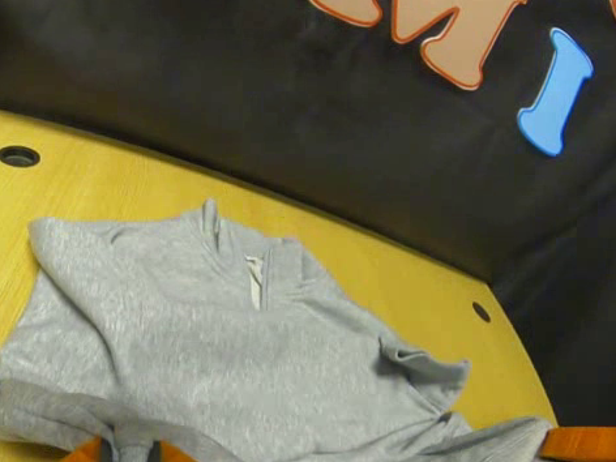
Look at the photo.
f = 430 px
<question>please estimate depth for the spot at 78,334
a) 4.9in
b) 16.0in
c) 28.8in
d) 8.9in</question>
<answer>d)</answer>
<question>How far is the spot at 148,209 away from the spot at 196,393?
a) 11.2in
b) 20.9in</question>
<answer>a)</answer>
<question>How distant is the spot at 141,341 from the spot at 78,334?
a) 0.9in
b) 1.6in
c) 6.1in
d) 3.1in</question>
<answer>b)</answer>
<question>how far away is the spot at 115,188 from the spot at 54,356
a) 84.9in
b) 11.9in
c) 44.1in
d) 22.9in</question>
<answer>b)</answer>
